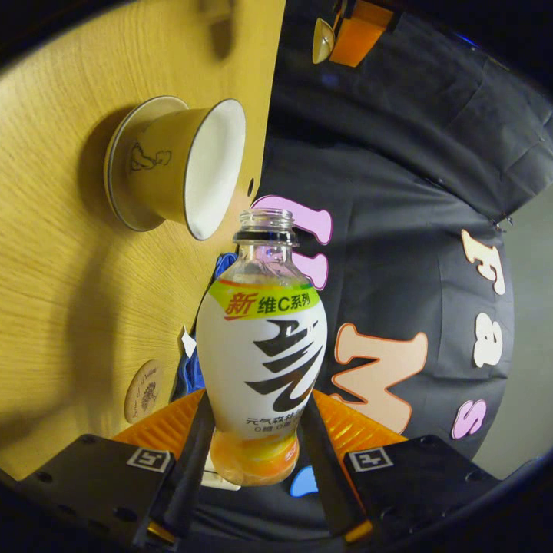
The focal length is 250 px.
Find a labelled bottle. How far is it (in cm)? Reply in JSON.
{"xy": [262, 309], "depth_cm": 7.9}
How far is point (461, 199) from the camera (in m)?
0.743
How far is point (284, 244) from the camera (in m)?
0.096
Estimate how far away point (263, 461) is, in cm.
9.3
